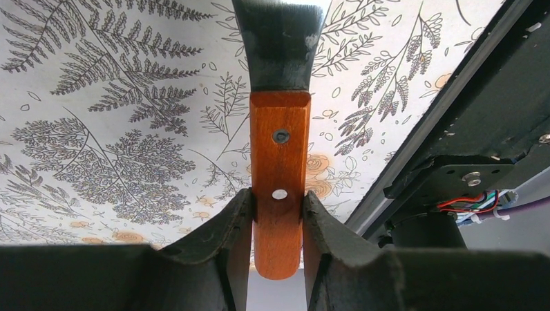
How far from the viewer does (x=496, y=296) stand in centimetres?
3.0

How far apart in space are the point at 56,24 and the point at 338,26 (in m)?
0.120

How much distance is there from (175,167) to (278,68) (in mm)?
142

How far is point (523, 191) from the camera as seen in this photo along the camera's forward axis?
0.285 m

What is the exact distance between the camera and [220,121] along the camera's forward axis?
18.0 cm

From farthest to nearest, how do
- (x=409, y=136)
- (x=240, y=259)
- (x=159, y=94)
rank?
(x=409, y=136)
(x=159, y=94)
(x=240, y=259)

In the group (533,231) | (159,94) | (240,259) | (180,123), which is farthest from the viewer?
(533,231)

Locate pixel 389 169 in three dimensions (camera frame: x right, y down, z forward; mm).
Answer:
(96, 12, 247)

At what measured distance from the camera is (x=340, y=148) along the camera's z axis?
21.2cm

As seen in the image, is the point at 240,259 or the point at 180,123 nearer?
the point at 240,259

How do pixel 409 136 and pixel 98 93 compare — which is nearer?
pixel 98 93

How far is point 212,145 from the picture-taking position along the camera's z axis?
0.198 meters

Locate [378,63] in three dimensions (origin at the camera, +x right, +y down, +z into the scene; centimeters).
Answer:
(5.4, -4.7, 15.2)

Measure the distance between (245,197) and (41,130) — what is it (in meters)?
0.139

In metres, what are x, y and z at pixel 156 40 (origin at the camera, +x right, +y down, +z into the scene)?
(-0.053, -0.052, 0.134)

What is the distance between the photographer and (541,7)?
0.133m

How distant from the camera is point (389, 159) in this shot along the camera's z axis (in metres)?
0.226

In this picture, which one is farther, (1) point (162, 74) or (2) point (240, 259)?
(1) point (162, 74)

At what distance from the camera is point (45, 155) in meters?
0.195

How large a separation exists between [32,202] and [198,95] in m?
0.192

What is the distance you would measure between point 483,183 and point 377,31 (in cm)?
20.0

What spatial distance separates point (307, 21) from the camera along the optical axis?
0.295 ft
